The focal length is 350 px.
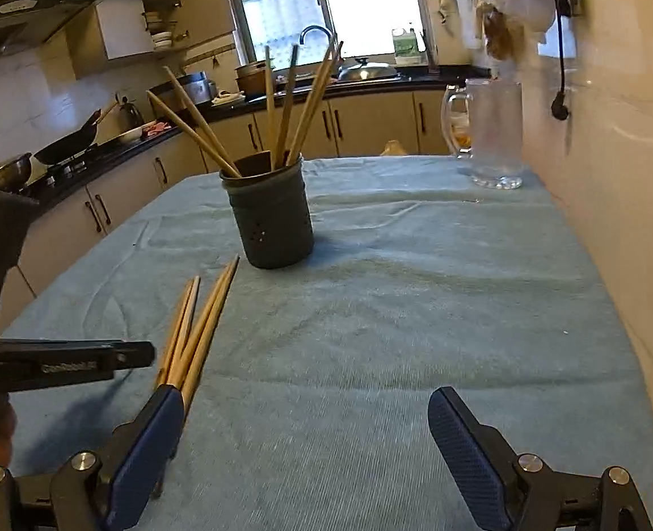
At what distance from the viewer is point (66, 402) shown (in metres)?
0.22

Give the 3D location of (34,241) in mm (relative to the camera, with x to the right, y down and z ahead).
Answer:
(-930, -102, 829)

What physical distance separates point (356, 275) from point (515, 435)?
0.638 feet

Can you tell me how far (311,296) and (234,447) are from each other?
0.487ft

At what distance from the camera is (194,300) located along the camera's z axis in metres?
0.32

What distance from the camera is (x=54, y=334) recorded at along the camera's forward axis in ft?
1.02

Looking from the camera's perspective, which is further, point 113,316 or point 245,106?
point 245,106

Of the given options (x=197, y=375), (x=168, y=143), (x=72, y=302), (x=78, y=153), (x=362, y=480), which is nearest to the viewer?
(x=362, y=480)

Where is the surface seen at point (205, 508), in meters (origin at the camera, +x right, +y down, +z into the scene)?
(-0.065, 0.132, 0.149)

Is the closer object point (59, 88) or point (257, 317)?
point (257, 317)

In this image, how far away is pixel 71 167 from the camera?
113.3cm

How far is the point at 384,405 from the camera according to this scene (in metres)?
0.20

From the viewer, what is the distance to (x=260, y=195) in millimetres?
303

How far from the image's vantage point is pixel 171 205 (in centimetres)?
58.8

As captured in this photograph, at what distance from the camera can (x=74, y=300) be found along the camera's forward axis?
1.206 ft

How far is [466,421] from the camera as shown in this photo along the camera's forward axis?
0.297 ft

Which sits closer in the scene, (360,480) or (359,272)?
(360,480)

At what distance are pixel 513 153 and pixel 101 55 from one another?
1846 millimetres

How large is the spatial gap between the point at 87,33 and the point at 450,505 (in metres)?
2.11

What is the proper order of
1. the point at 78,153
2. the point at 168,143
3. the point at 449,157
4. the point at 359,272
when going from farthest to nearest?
1. the point at 168,143
2. the point at 78,153
3. the point at 449,157
4. the point at 359,272

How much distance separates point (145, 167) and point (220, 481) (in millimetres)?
1477

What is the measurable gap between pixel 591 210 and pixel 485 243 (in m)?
0.34

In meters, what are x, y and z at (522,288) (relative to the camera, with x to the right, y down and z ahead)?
(0.167, 0.016, 0.263)
